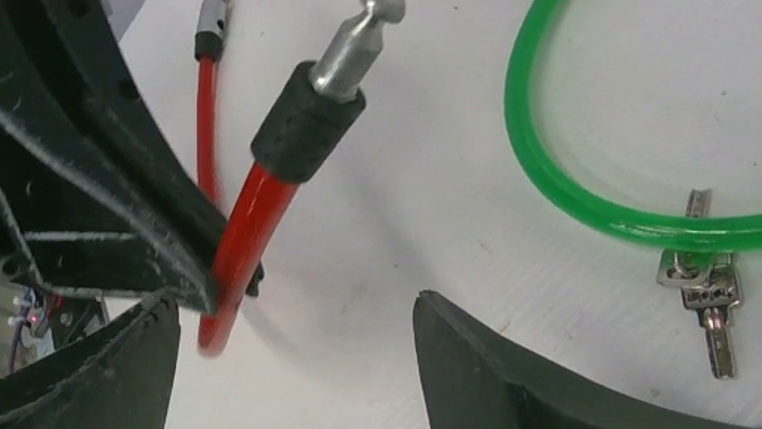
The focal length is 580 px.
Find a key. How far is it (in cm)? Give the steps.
Pixel: (712, 298)
Edges: (707, 276), (727, 377)
Span in the image = √((727 - 707)² + (377 - 276)²) = 103 px
Actual span ≈ 3.6 cm
Distance = focal length × actual span / span in the image = 580 × 3.6 / 103 = 20.3 cm
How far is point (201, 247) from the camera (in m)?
0.191
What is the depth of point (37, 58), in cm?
19.6
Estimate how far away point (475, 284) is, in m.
0.275
